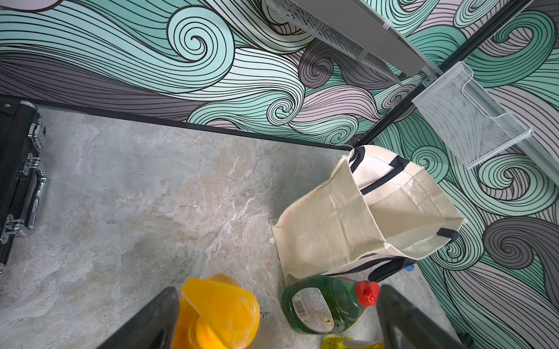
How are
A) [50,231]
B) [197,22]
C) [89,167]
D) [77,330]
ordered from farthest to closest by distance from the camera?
[197,22], [89,167], [50,231], [77,330]

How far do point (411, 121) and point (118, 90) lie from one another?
953 millimetres

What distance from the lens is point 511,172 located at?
23.05 inches

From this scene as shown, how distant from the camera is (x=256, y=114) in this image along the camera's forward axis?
62.6 centimetres

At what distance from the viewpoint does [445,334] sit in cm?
6.5

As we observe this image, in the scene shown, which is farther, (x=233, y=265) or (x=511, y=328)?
(x=511, y=328)

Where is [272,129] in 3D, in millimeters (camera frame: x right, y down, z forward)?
(-23, -147, 704)

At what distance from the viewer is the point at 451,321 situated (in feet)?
2.23

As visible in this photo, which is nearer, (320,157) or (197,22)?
(197,22)

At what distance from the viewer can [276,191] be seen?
0.56 meters

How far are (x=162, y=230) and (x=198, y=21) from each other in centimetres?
38.3

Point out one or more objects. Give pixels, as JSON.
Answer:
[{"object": "yellow-green bottle", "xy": [351, 347]}, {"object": "black case", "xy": [15, 170]}]

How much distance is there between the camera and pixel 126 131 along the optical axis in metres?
0.43

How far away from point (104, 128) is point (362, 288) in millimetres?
559

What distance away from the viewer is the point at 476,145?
599 millimetres

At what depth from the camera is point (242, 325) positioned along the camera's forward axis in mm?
118

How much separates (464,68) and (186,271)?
899 mm

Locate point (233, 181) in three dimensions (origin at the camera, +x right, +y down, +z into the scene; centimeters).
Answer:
(-11.7, 1.9, 50.3)
